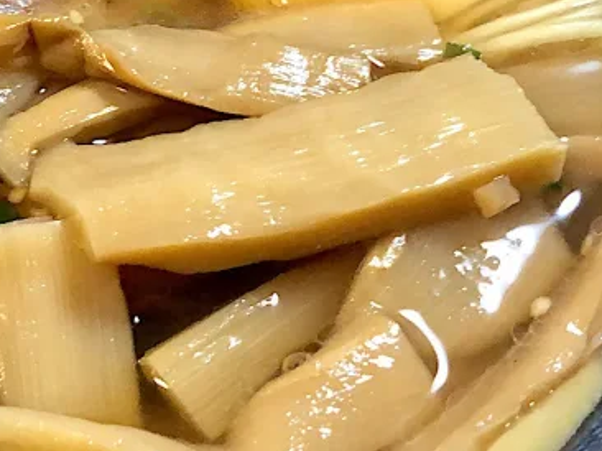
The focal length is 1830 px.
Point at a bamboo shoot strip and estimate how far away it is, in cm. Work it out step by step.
Location: (303, 173)
Endpoints: (41, 203), (545, 129)
Span in pixels = √((545 − 41)² + (203 − 129)²) = 509 px
True span ≈ 5.8 cm
Distance from the camera = focal length × true span / span in pixels = 1830 × 5.8 / 509 = 20.9 cm
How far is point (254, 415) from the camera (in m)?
0.201
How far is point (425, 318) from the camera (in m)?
0.209
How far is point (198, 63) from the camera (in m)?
0.226
